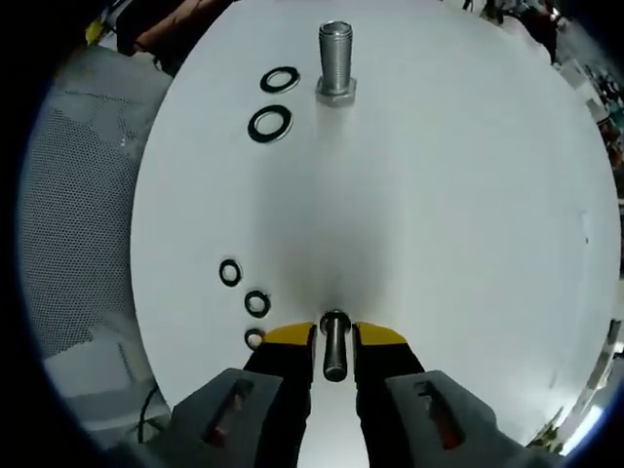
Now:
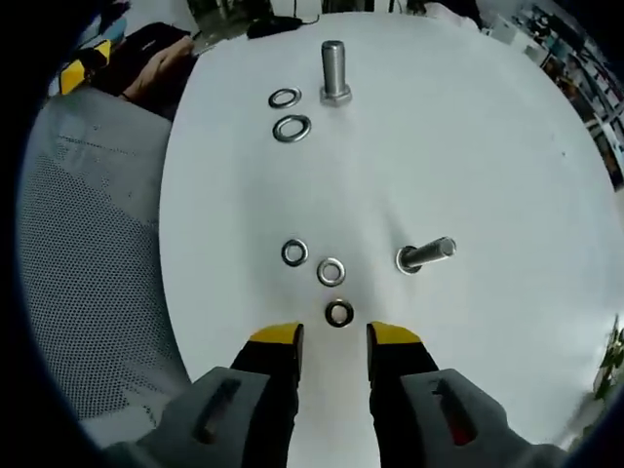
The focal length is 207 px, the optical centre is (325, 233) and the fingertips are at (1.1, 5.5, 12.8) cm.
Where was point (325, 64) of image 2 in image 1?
[323, 53]
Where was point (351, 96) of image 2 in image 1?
[353, 97]
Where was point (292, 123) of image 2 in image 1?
[273, 117]
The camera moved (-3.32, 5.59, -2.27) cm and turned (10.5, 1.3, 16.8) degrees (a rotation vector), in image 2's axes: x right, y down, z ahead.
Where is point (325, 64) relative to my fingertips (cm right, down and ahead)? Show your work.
Same point in image 1: (323, 53)
Lens distortion: too large to triangulate
Depth ≈ 13.4 cm
Right of the camera ≈ -0.1 cm
Down from the camera ≈ -14.5 cm
Offset = (right, down, depth) - fingertips = (-0.1, -14.5, 13.4) - (1.1, 5.5, 12.8) = (-1.2, -20.0, 0.6) cm
Between the fingers? no
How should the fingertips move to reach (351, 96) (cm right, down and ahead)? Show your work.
Same point in image 1: (353, 97)
Lens distortion: too large to triangulate
Depth ≈ 17.0 cm
Right of the camera ≈ 2.5 cm
Down from the camera ≈ -13.5 cm
Offset = (right, down, depth) - fingertips = (2.5, -13.5, 17.0) - (1.1, 5.5, 12.8) = (1.4, -19.0, 4.2) cm
Between the fingers? no
